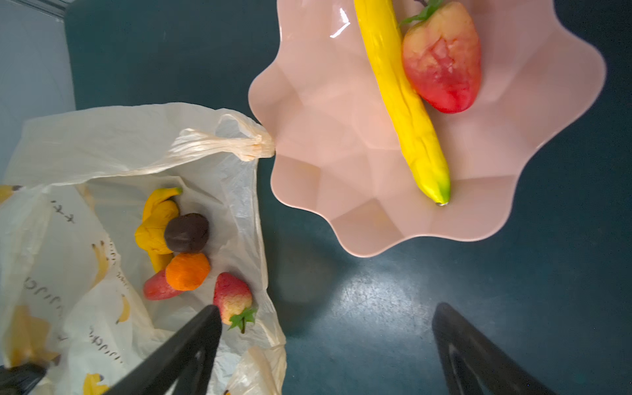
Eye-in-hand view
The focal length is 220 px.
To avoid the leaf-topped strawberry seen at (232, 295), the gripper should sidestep right.
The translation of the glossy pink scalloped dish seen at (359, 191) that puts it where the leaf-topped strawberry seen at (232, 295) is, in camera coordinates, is 166 millimeters to the left, 139 millimeters down and 85 millimeters forward.
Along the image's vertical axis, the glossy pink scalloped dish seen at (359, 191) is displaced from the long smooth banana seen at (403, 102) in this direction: down.
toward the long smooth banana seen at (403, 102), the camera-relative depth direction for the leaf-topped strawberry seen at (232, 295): closer
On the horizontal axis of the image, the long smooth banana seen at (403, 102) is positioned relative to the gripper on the right.
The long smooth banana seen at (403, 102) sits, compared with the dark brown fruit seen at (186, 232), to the right in the photo.
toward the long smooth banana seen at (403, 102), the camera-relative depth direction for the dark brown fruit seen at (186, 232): closer
